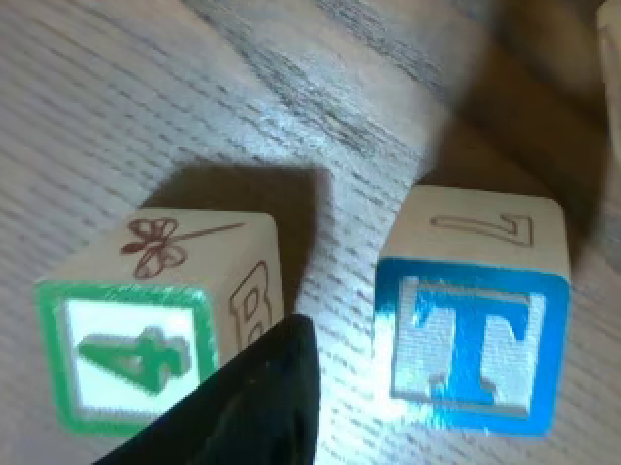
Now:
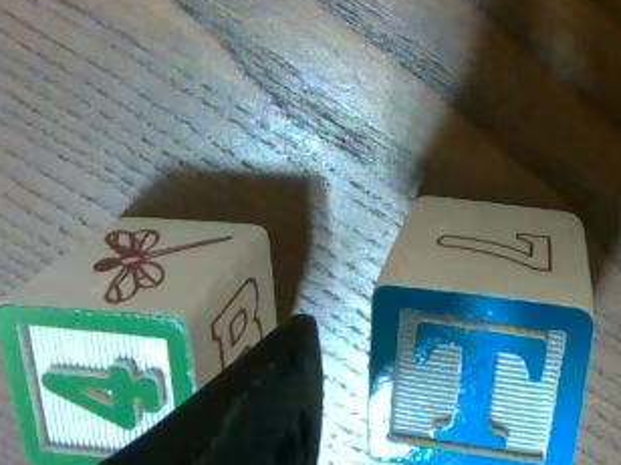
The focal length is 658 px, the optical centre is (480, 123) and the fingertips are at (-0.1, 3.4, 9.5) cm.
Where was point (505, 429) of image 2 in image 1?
[493, 386]
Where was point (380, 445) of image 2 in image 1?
[381, 407]
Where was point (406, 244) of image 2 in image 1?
[403, 224]
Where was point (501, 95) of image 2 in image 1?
[487, 93]
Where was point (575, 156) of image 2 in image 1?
[555, 148]
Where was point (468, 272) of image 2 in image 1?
[459, 247]
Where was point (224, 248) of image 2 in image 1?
[238, 234]
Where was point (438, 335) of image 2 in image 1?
[434, 301]
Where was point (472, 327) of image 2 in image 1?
[464, 293]
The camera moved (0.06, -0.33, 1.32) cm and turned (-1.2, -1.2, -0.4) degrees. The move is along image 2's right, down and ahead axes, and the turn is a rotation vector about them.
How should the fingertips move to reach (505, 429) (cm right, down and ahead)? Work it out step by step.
Same point in image 1: (493, 386)
Lens distortion: small
Without the rotation = (493, 386) rotated by (1.2, 1.2, 0.4) degrees = (505, 370)
Parallax in y = 370 - 429 = -59 px
Pixels from centre = 370 - 123 = 247 px
Depth = (focal length × move down - pixels from centre × move ahead) / parallax = (658 × (-0.33) - 247 × 1.32) / (-59) = (-217.14 - 326.04) / (-59) = -543.18 / (-59) = 9.2 cm
Right of the camera = (x - centre x) × depth / focal length = (505 - 480) × 9.2 / 658 = 0.3 cm
Down from the camera = (y - centre y) × depth / focal length = (429 - 123) × 9.2 / 658 = 4.3 cm
Offset = (right, down, depth) - fingertips = (0.3, 4.3, 9.2) - (-0.1, 3.4, 9.5) = (0.4, 0.9, -0.3) cm
Would the fingertips close on that exact spot? yes
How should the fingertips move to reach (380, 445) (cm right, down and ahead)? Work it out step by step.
Same point in image 1: (381, 407)
Lens distortion: small
Without the rotation = (381, 407) rotated by (1.2, 1.2, 0.4) degrees = (394, 389)
Parallax in y = 389 - 445 = -56 px
Pixels from centre = 389 - 123 = 266 px
Depth = (focal length × move down - pixels from centre × move ahead) / parallax = (658 × (-0.33) - 266 × 1.32) / (-56) = (-217.14 - 351.12) / (-56) = -568.26 / (-56) = 10.1 cm
Right of the camera = (x - centre x) × depth / focal length = (380 - 480) × 10.1 / 658 = -1.5 cm
Down from the camera = (y - centre y) × depth / focal length = (445 - 123) × 10.1 / 658 = 4.9 cm
Offset = (right, down, depth) - fingertips = (-1.5, 4.9, 10.1) - (-0.1, 3.4, 9.5) = (-1.4, 1.5, 0.6) cm
Would the fingertips close on that exact spot? maybe
